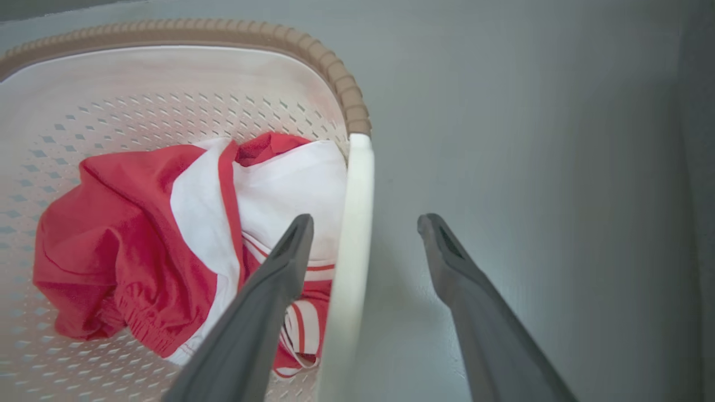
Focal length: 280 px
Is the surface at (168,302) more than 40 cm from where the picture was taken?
Nope.

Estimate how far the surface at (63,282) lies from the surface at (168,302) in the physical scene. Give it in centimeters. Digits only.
7.9

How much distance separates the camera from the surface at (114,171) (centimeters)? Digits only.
18.6

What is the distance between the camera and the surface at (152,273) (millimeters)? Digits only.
186

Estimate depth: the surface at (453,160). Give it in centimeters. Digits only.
21.9

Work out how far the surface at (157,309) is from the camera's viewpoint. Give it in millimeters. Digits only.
179

